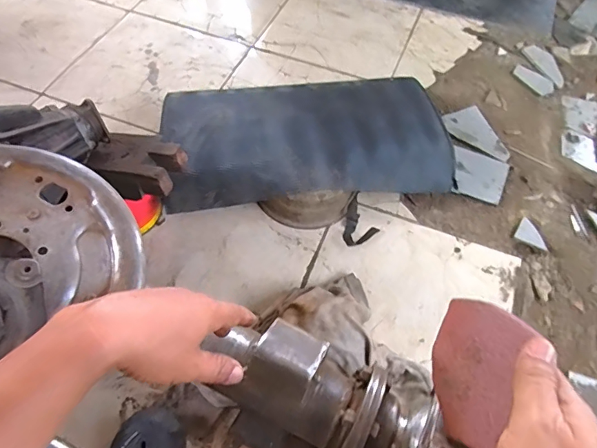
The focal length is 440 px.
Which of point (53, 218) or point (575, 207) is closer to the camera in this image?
point (53, 218)

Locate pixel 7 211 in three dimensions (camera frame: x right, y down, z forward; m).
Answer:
(-0.316, -0.014, 0.482)

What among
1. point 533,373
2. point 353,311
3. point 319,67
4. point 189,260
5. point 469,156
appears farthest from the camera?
point 319,67

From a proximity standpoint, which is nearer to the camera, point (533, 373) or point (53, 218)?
point (533, 373)

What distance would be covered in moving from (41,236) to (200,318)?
261 millimetres

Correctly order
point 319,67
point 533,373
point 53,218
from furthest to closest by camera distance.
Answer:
point 319,67 → point 53,218 → point 533,373

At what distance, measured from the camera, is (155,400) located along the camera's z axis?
2.443 ft

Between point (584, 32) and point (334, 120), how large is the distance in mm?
856

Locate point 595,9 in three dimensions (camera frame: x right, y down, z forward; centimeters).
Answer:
(86.3, -62.3, 129.0)

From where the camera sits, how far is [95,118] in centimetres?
74.7

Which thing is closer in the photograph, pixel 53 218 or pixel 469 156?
pixel 53 218

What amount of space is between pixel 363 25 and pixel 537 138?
1.841 ft

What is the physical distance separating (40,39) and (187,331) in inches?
47.41

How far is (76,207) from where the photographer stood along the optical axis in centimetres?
50.6

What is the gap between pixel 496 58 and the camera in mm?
1207

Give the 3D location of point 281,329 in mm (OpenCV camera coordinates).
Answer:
(-18, 112, 469)

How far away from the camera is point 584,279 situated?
886 millimetres

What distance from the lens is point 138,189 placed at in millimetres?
728

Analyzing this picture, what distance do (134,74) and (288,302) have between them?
74.4 cm

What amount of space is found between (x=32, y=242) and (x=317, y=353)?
0.326 m

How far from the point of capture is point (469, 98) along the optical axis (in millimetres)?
1144

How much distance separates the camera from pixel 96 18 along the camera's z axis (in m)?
1.200

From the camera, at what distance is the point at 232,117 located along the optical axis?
89.9 centimetres
